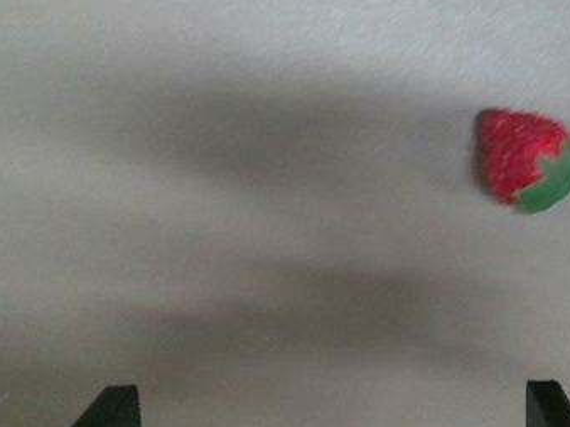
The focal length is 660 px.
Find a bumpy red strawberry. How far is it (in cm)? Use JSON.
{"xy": [530, 156], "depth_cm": 21.2}
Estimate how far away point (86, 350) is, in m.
0.240
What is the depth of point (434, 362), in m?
0.247
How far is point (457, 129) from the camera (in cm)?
23.4
